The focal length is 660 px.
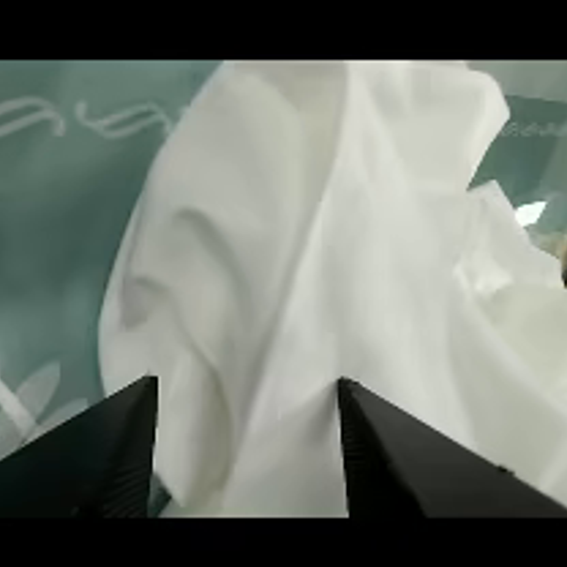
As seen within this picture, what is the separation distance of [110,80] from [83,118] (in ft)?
0.040

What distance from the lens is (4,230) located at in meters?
0.159

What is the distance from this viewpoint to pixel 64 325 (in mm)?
185

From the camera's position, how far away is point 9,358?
17.4cm

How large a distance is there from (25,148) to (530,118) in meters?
0.332

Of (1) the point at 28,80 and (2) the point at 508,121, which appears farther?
(2) the point at 508,121

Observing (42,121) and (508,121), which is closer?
(42,121)

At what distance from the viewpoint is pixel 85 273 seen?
184mm

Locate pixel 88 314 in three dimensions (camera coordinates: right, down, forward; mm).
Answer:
(-57, 9, 190)

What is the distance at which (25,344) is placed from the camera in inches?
6.95

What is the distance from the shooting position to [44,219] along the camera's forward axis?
0.548ft

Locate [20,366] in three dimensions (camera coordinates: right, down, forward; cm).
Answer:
(-7.3, 2.3, 17.8)

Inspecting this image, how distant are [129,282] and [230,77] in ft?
0.226

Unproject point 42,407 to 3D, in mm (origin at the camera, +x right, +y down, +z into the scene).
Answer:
(-71, 37, 190)

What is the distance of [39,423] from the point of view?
0.191m

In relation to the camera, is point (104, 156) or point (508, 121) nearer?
point (104, 156)

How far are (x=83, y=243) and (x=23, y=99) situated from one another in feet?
0.142

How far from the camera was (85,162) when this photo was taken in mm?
170

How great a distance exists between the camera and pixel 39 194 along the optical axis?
6.43 inches

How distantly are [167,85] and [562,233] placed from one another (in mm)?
486
